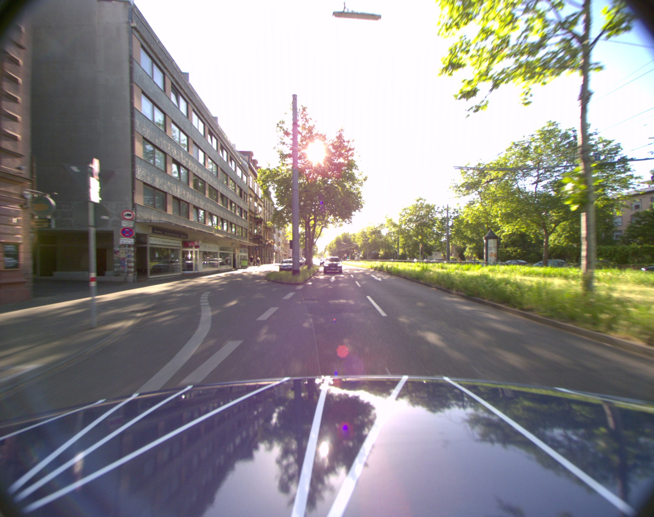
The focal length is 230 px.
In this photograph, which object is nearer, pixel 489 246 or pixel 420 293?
pixel 420 293

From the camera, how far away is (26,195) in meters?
7.97

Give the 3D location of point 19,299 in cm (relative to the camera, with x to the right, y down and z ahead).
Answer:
(-1054, 129, 783)

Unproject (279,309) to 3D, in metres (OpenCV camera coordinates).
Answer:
(-1.58, 1.58, 7.44)

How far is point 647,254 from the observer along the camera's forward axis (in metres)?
28.9

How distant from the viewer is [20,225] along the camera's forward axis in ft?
26.4

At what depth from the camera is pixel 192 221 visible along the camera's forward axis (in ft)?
63.6

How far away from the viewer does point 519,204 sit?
1019 inches

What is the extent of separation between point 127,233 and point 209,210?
10444mm

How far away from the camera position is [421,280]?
1182cm

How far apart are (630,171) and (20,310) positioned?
42404 mm

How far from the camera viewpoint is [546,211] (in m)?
23.1

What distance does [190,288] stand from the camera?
1266 centimetres

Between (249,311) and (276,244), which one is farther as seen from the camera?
(276,244)

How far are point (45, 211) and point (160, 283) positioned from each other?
6.73m

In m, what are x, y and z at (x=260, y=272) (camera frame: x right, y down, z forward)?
(-7.63, 1.26, 25.88)

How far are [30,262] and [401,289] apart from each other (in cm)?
1392

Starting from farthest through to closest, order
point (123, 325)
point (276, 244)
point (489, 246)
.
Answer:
1. point (276, 244)
2. point (489, 246)
3. point (123, 325)

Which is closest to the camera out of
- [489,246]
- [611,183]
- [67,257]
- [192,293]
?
[192,293]

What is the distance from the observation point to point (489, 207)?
34834mm

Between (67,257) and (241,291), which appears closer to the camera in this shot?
(241,291)

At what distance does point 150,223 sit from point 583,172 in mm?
17948

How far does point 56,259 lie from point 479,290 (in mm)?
29259
